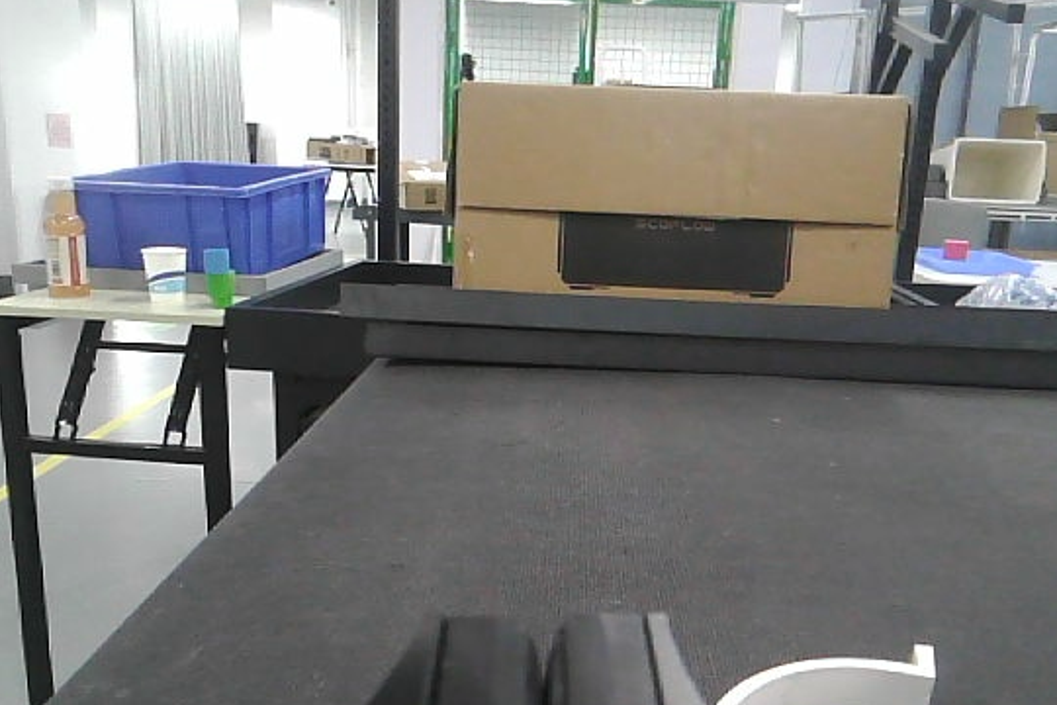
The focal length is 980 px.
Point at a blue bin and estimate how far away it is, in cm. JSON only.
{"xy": [263, 212], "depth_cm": 164.0}
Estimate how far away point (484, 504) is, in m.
0.65
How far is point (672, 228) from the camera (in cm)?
101.9
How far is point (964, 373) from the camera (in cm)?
100.9
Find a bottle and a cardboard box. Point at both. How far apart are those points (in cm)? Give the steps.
Bottle: at (63, 226), depth ≈ 150.4 cm
Cardboard box: at (733, 196), depth ≈ 100.8 cm
Offset across the image ≈ 90.9 cm
Depth offset = 150.4 - 100.8 = 49.6 cm
Distance = √(offset across the image² + depth offset²) = √(90.9² + 49.6²) = 103.6 cm
